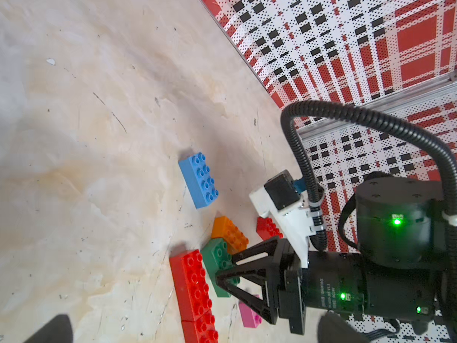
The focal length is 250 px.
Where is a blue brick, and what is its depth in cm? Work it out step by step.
Location: (194, 168)
Opposite edges: (190, 156), (209, 204)
Apparent size = sqrt((209 - 190)**2 + (204 - 156)**2) = 52 px
True size ~ 6.2 cm
Distance from the camera = focal length * true size / apparent size = 250 * 6.2 / 52 = 29.8 cm
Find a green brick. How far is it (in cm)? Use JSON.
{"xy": [217, 258], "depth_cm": 31.8}
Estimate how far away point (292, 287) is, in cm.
25.0
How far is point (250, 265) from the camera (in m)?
0.292
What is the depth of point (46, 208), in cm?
19.1
